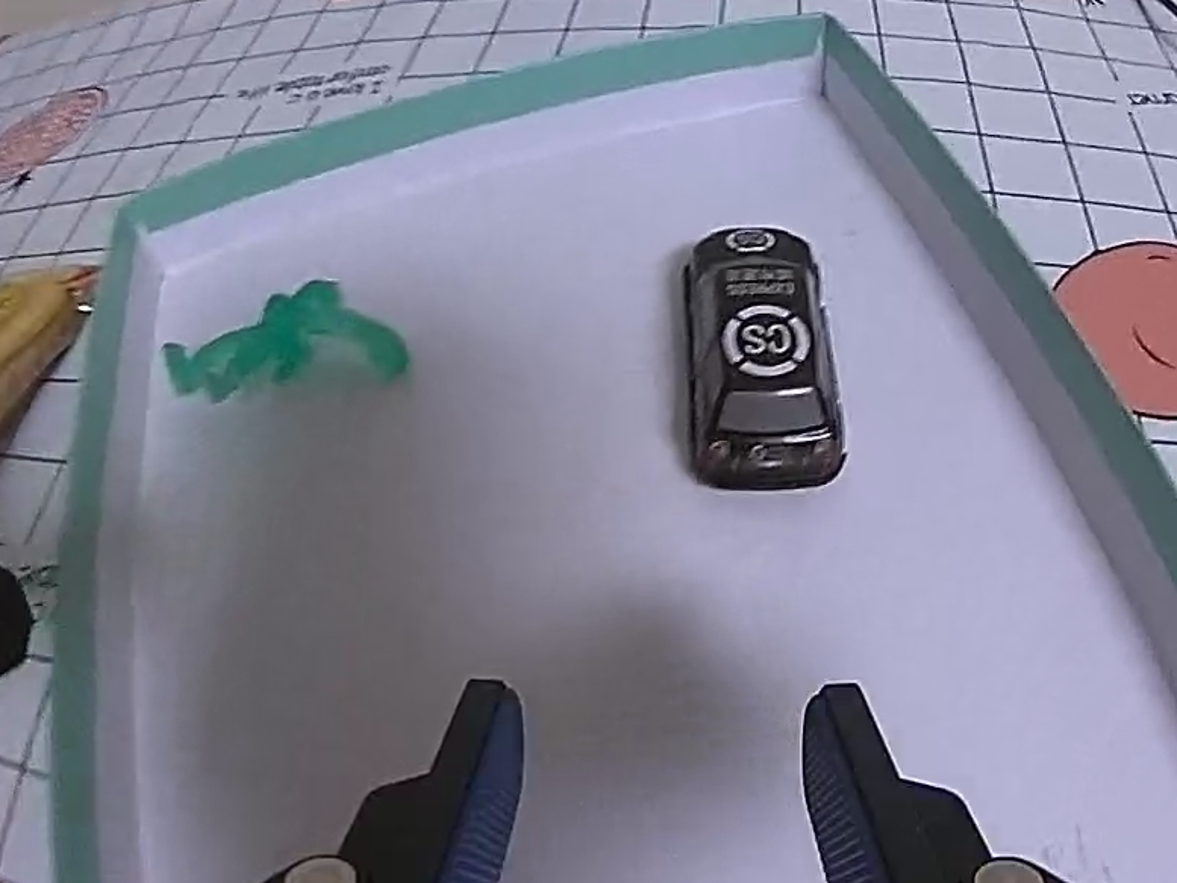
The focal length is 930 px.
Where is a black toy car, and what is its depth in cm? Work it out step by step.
Pixel: (758, 333)
Opposite edges: (690, 360), (829, 355)
Span in the image = √((829 − 690)² + (360 − 355)²) = 139 px
Real span ≈ 3.0 cm
Depth = focal length × real span ÷ span in the image = 930 × 3.0 ÷ 139 = 20.1 cm
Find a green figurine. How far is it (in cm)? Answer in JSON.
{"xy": [277, 347], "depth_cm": 22.8}
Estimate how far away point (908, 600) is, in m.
0.188
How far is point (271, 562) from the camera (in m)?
0.205
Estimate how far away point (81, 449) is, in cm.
19.7
